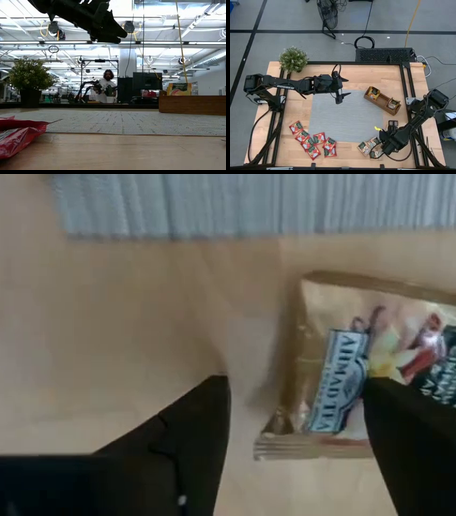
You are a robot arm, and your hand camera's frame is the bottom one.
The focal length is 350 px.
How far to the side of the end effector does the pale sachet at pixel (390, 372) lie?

Maybe 0.025 metres to the right.

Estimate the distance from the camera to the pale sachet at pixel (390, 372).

It's 0.095 metres away.

